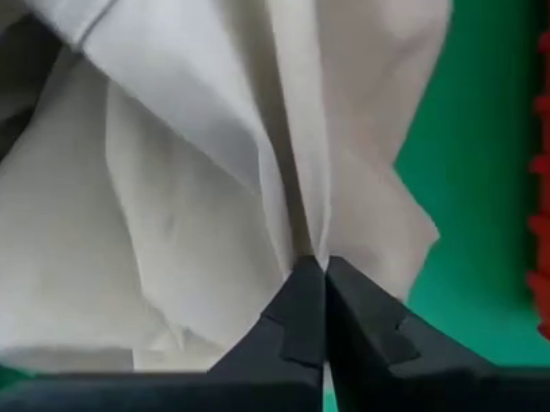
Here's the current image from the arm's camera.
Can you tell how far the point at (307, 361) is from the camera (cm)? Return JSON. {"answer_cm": 5.9}
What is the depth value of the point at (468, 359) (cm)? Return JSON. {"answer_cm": 5.9}
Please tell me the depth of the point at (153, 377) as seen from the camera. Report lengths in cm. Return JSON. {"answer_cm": 3.4}
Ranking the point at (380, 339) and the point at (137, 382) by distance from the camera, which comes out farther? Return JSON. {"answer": "point at (380, 339)"}
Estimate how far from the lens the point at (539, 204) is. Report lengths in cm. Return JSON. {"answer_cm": 26.8}
